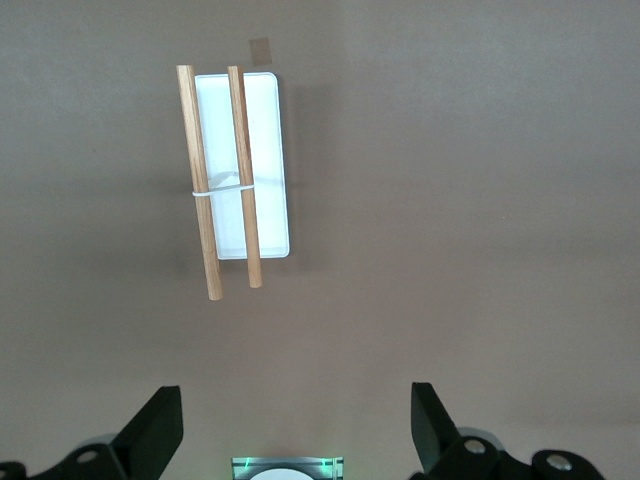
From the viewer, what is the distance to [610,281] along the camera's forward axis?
564 millimetres

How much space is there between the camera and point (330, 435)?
65.7 cm

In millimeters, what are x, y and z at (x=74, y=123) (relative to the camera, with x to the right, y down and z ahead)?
(-318, -155, 492)

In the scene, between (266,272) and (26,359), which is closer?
(266,272)

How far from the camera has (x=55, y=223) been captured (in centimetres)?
53.4

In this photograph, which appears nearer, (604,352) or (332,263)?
(332,263)

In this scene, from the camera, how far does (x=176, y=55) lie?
467 millimetres

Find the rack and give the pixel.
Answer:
[233,170]

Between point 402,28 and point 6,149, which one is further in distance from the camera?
point 6,149

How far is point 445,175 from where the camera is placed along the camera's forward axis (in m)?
0.51

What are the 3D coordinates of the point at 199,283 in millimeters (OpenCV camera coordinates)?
(-180, 57, 564)

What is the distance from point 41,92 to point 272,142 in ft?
0.96

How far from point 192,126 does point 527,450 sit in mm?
736

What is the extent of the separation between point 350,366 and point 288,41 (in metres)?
0.47

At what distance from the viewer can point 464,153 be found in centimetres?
50.5

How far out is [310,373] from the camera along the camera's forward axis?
616 mm

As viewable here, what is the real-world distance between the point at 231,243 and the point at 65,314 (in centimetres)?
28.7

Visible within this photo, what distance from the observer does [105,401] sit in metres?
0.63
